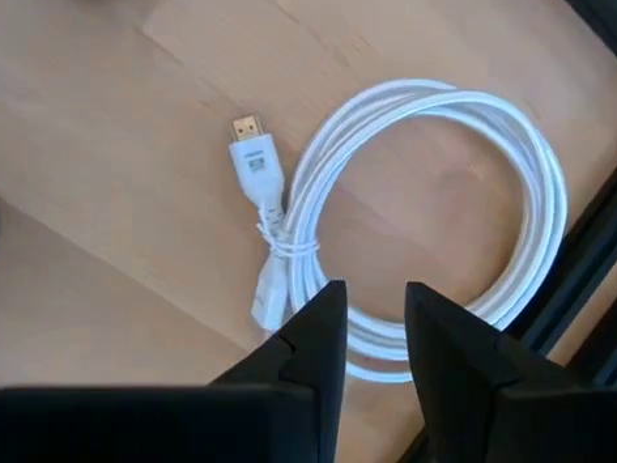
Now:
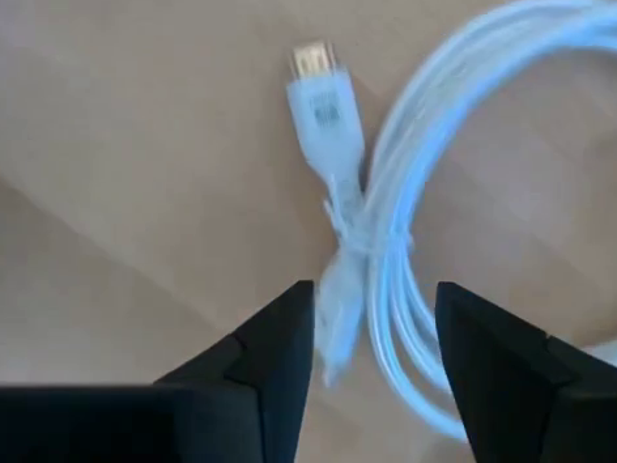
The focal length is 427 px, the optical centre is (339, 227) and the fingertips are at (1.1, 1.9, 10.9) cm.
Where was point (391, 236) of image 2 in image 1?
[304, 244]
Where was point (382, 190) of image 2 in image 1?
[297, 213]
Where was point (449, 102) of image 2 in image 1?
[342, 152]
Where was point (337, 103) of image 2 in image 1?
[265, 157]
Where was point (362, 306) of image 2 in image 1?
[287, 290]
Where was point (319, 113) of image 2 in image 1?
[252, 164]
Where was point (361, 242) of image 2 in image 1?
[284, 249]
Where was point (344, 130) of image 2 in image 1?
[270, 175]
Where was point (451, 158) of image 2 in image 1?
[344, 188]
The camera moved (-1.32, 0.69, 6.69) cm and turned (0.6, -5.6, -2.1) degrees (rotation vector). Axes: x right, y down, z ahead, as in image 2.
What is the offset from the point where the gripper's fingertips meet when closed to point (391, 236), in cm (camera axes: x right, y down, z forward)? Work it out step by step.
Same point in image 1: (304, 244)
Lens distortion: small
Corrected for the turn = (304, 244) rotated by (-0.6, 5.6, 2.1) degrees = (345, 248)
Disparity in x = 345 - 391 = -46 px
Pixels from centre = 345 - 339 = 6 px
Depth = (focal length * move right - pixels from centre * move ahead) / disparity = (427 * (-1.32) - 6 * 6.69) / (-46) = (-563.64 - 40.14) / (-46) = -603.78 / (-46) = 13.1 cm
Right of the camera = (x - centre x) * depth / focal length = (391 - 339) * 13.1 / 427 = 1.6 cm
Down from the camera = (y - centre y) * depth / focal length = (236 - 227) * 13.1 / 427 = 0.3 cm
Offset = (right, down, depth) - fingertips = (1.6, 0.3, 13.1) - (1.1, 1.9, 10.9) = (0.5, -1.6, 2.2) cm
If I closed now, would that point be between the fingertips? no
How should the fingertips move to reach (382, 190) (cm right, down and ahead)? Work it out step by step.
Same point in image 1: (297, 213)
Lens distortion: small
Corrected for the turn = (297, 213) rotated by (-0.6, 5.6, 2.1) degrees = (339, 217)
Disparity in x = 339 - 382 = -43 px
Pixels from centre = 339 - 339 = 0 px
Depth = (focal length * move right - pixels from centre * move ahead) / disparity = (427 * (-1.32) - 0 * 6.69) / (-43) = (-563.64 - 0) / (-43) = -563.64 / (-43) = 13.1 cm
Right of the camera = (x - centre x) * depth / focal length = (382 - 339) * 13.1 / 427 = 1.3 cm
Down from the camera = (y - centre y) * depth / focal length = (190 - 227) * 13.1 / 427 = -1.1 cm
Offset = (right, down, depth) - fingertips = (1.3, -1.1, 13.1) - (1.1, 1.9, 10.9) = (0.2, -3.0, 2.2) cm
If I closed now, would that point be between the fingertips? no
